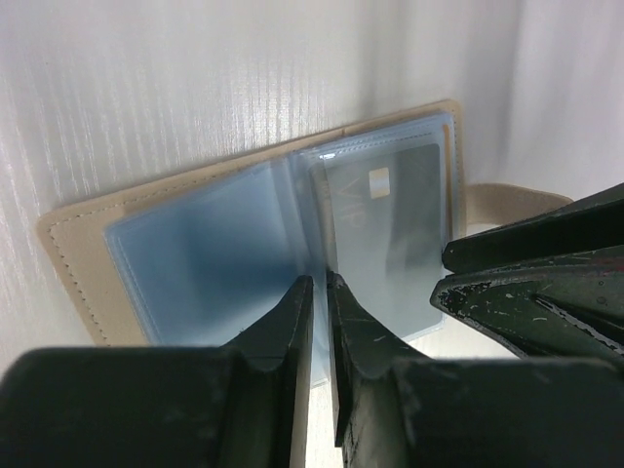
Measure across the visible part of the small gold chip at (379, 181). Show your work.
Physical span ≈ 1.1 cm
Edges: (379, 169), (379, 198)
Apparent span = 198 − 169 = 29 px
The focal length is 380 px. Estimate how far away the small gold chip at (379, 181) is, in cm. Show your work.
Depth = focal length × physical span ÷ apparent span = 380 × 1.1 ÷ 29 = 14.4 cm
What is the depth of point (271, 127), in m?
0.130
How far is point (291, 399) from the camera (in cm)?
6.6
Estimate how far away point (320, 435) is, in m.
0.184
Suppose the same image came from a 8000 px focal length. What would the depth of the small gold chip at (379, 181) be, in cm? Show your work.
Depth = focal length × physical span ÷ apparent span = 8000 × 1.1 ÷ 29 = 303.4 cm
